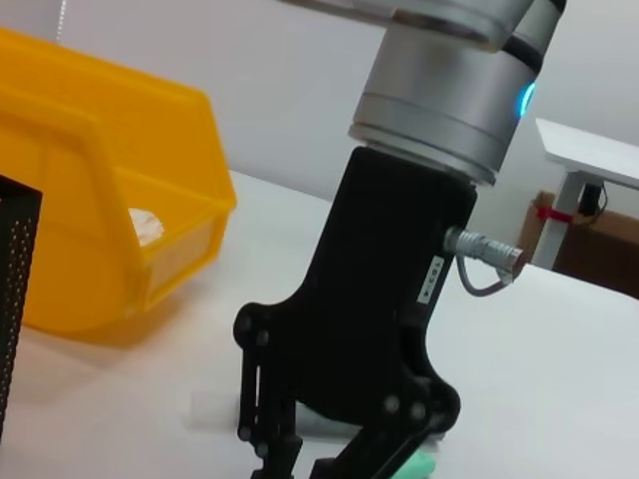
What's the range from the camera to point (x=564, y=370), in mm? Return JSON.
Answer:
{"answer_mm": 583}
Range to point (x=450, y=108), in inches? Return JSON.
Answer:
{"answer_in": 11.0}
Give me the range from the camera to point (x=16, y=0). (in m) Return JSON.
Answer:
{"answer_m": 0.784}
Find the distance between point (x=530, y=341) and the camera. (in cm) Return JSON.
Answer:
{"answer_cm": 61.7}
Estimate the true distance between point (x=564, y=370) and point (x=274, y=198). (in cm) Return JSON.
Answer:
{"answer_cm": 31.1}
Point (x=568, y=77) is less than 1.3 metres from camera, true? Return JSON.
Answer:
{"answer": false}
